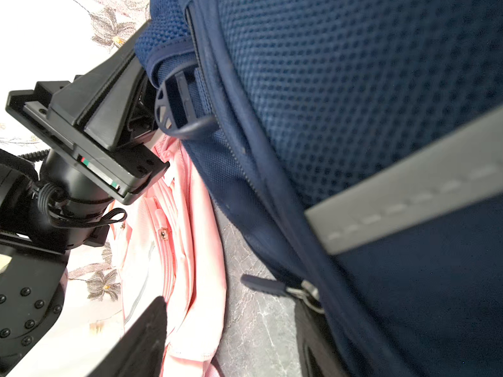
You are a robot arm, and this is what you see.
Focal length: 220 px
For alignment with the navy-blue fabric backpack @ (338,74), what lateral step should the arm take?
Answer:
Right: 1.0 in
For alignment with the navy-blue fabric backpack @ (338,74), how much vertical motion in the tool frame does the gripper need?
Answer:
Up: 3.4 in
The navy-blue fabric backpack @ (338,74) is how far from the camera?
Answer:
Approximately 1.9 in
